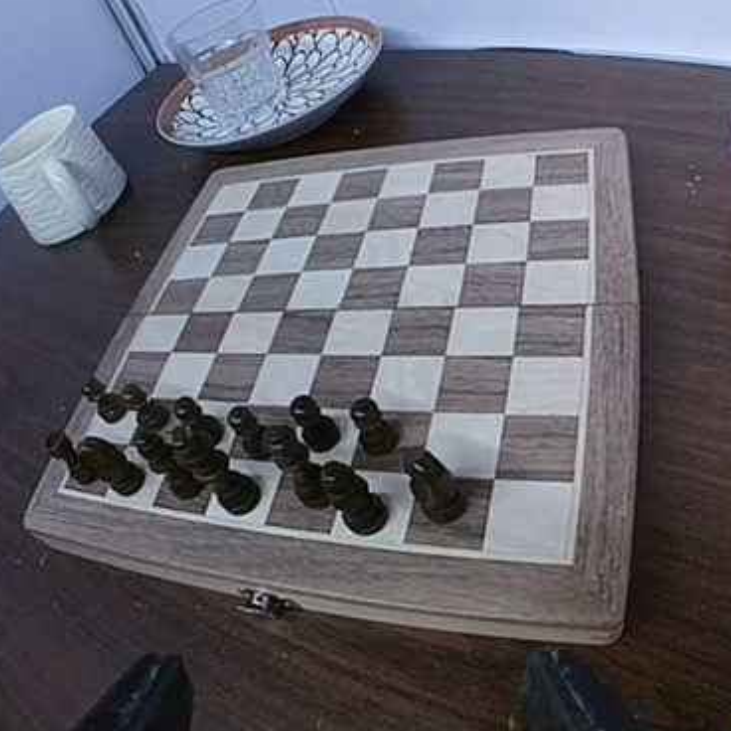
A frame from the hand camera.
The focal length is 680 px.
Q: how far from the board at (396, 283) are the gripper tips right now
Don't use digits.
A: two hundred sixty millimetres
